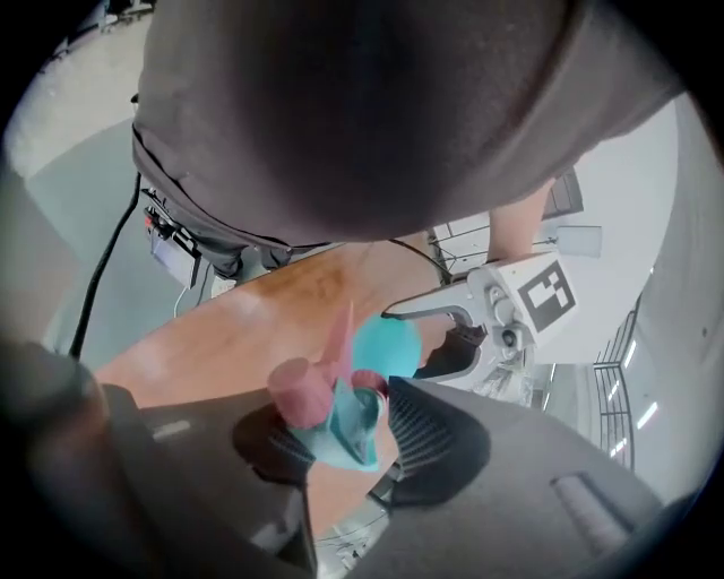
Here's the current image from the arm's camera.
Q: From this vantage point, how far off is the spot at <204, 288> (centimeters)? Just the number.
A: 64.5
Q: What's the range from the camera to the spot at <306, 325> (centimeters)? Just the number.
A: 28.7
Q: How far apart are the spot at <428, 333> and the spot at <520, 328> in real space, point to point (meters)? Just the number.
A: 0.412
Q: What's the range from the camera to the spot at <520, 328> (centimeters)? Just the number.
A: 12.7
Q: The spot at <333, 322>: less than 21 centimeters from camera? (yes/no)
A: no
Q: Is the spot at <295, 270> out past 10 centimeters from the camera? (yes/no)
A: yes
